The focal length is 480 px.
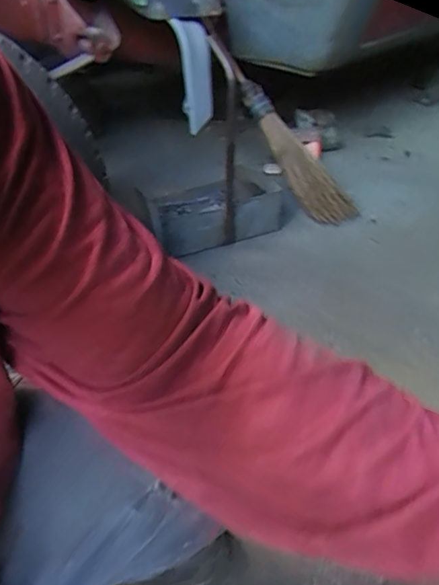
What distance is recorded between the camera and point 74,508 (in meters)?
0.373

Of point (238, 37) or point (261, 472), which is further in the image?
point (238, 37)

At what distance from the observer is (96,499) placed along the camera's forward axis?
14.56 inches

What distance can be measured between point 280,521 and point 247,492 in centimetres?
2.5

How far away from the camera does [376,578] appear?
0.702 metres

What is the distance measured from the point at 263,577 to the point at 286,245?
0.977 m

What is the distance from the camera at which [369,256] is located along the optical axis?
4.387ft

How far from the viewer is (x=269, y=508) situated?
0.951 ft

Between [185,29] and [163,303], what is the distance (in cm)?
103.1

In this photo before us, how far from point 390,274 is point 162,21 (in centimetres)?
83.4

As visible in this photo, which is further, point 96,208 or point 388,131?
point 388,131

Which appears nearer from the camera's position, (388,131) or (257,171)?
(257,171)

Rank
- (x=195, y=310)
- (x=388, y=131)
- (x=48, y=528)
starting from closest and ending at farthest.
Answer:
(x=195, y=310) → (x=48, y=528) → (x=388, y=131)

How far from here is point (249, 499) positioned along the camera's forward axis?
29.4cm

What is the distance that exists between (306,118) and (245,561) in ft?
4.708

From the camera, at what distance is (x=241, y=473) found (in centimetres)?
29.0

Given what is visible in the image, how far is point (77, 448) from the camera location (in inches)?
14.65

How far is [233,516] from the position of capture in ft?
0.983

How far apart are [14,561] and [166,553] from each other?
11.7 cm

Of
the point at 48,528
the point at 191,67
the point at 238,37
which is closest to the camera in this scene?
the point at 48,528

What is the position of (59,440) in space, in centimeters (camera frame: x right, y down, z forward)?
(-12.4, 11.5, 37.6)

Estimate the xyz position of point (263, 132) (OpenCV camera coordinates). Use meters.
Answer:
(0.133, -0.479, 1.449)

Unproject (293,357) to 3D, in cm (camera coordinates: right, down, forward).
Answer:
(4.3, 3.8, 28.5)
